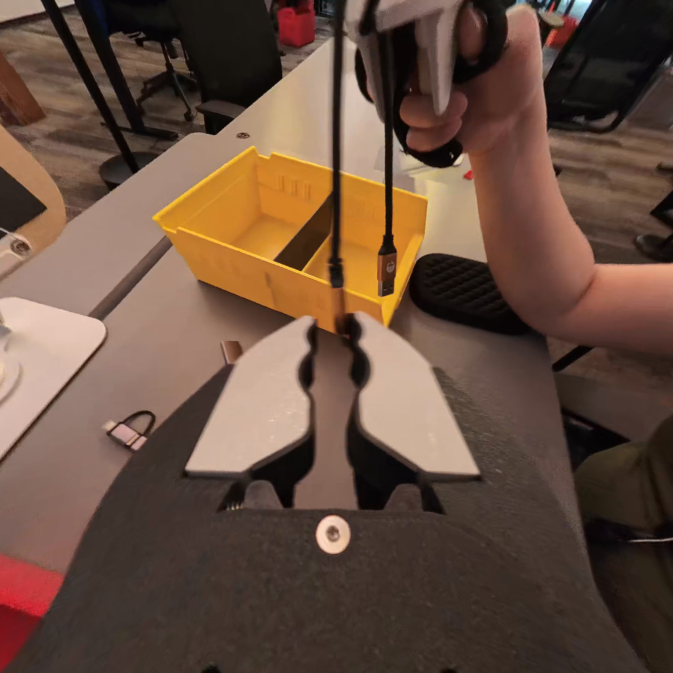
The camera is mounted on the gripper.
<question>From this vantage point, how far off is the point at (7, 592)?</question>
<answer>0.151 m</answer>
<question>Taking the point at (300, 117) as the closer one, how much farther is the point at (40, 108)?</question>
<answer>1.229 m</answer>
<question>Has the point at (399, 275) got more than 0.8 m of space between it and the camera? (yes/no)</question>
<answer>No</answer>
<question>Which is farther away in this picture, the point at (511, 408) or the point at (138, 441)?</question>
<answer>The point at (511, 408)</answer>
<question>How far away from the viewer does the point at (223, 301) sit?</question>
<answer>0.395 m</answer>
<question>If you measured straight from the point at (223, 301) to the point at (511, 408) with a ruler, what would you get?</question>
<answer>0.396 m</answer>
